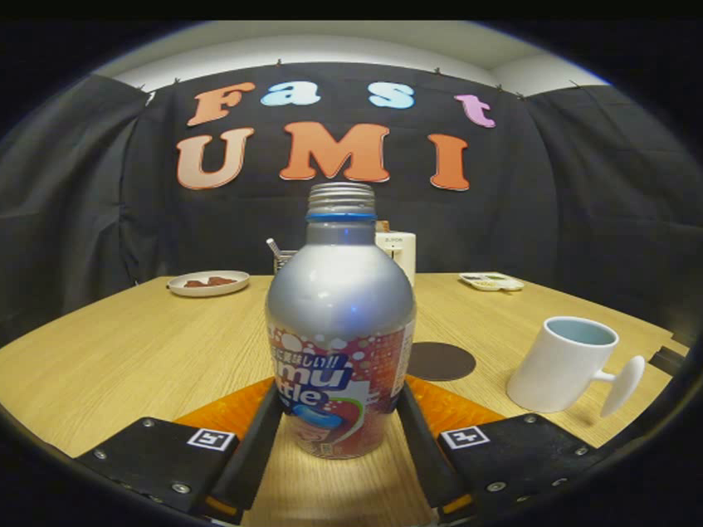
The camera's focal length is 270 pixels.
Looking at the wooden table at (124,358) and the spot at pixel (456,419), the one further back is the wooden table at (124,358).
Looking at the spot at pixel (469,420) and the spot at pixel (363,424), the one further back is the spot at pixel (363,424).
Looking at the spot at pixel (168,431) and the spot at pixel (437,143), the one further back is the spot at pixel (437,143).
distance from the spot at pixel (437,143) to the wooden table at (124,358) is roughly 0.885 metres
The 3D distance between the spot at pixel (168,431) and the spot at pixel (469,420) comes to 0.113 metres.
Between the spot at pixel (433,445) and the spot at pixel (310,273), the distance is 0.086 metres.
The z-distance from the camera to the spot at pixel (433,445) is 0.070 metres.
